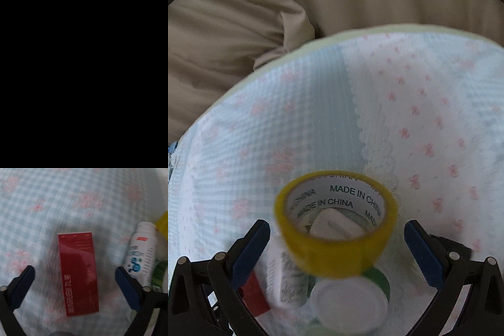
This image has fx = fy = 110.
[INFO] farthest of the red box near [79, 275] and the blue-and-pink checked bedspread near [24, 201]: blue-and-pink checked bedspread
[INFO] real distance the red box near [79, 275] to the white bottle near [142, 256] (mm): 102
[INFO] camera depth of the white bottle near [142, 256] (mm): 147
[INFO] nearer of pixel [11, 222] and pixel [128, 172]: pixel [11, 222]
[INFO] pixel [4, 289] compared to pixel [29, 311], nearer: pixel [4, 289]
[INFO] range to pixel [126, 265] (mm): 156
